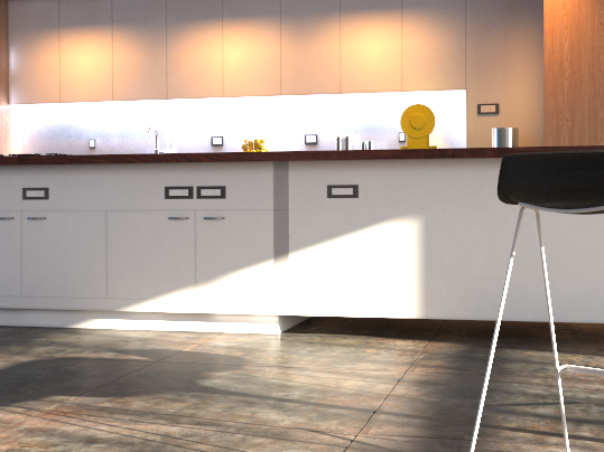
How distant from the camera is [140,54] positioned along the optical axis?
8175 mm

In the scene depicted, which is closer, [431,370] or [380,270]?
[431,370]

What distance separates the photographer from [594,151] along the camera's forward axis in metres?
2.22

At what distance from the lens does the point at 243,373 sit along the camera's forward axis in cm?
410

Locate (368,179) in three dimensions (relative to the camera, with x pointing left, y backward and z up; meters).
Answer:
(-0.34, -5.08, 0.24)

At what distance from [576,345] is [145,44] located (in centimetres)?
472

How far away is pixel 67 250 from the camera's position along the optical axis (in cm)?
548

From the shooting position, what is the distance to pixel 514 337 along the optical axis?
512cm

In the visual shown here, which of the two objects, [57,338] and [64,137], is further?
[64,137]

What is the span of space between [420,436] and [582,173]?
111 centimetres

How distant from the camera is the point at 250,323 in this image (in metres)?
5.30

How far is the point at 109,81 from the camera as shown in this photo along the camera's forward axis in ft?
27.1

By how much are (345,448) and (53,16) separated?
639cm

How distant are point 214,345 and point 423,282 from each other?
1.09m

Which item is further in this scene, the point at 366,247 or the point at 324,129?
the point at 324,129

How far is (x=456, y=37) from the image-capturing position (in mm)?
7571

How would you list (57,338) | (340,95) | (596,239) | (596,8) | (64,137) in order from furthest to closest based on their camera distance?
(64,137) > (340,95) > (596,8) > (57,338) > (596,239)

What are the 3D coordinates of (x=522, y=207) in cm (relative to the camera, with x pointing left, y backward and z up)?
(-55, -250, 5)

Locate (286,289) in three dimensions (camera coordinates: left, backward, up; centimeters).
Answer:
(8, -519, -33)

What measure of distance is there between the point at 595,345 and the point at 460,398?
5.02 feet

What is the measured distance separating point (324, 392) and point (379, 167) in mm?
1668

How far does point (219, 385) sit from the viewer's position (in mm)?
3838

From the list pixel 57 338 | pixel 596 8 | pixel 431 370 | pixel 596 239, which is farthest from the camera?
pixel 596 8
